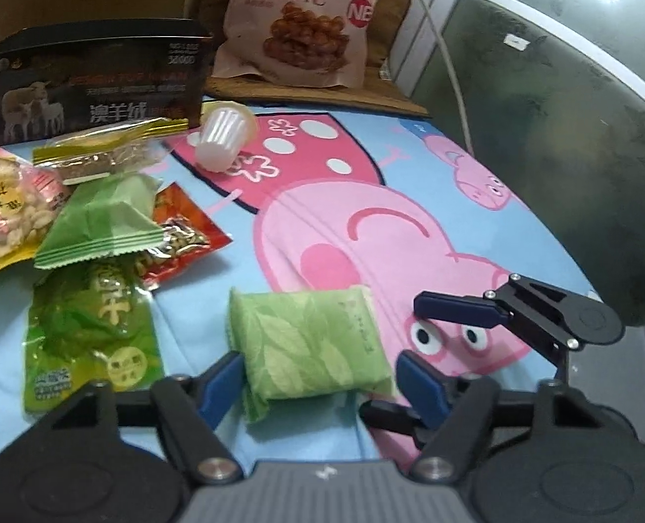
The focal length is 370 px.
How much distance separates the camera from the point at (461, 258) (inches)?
11.2 in
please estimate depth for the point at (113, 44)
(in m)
0.207 m
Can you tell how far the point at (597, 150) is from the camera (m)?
0.398 m
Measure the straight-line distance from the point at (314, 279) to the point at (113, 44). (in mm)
232 mm
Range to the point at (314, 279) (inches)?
8.5 in
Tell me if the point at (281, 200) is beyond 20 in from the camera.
no
